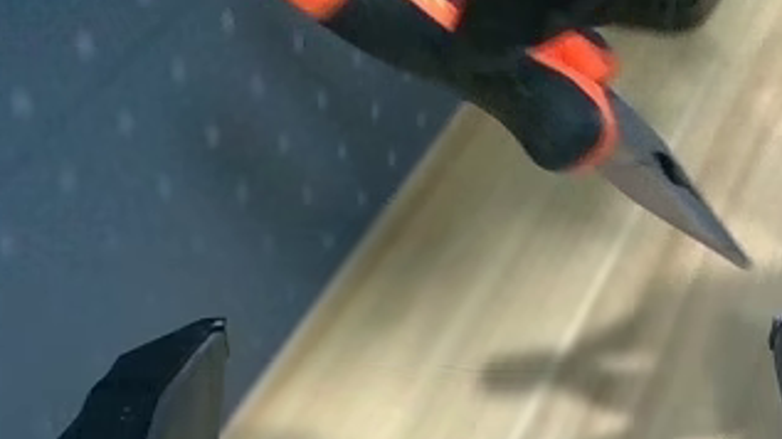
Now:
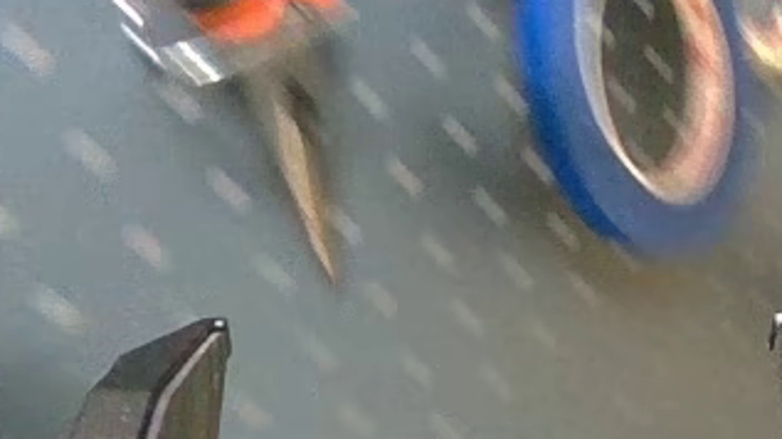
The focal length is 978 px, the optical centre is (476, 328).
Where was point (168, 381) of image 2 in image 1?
on the gripper
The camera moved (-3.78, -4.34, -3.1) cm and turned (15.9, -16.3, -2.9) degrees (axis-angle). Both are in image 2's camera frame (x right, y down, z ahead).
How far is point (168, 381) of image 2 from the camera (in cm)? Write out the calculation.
Same point in image 1: it moves with the camera, so can't triangulate
Depth ≈ 10.5 cm
